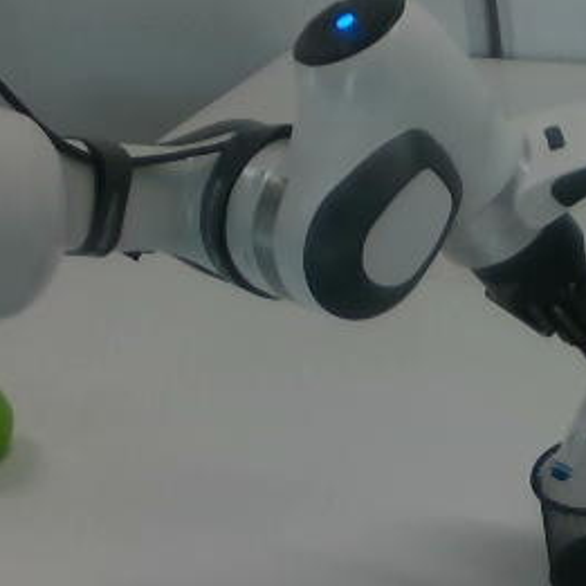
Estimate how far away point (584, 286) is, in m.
0.900
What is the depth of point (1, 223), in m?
0.584
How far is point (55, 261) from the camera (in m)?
0.622
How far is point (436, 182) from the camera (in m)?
0.758
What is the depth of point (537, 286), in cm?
87.9
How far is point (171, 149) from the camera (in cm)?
79.8
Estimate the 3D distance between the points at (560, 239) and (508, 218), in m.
0.057
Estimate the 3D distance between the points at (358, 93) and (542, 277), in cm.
19.8
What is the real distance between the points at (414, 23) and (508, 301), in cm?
21.9
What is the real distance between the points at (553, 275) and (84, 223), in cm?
29.7
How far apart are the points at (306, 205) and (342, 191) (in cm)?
2.1
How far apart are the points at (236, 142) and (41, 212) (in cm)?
21.8
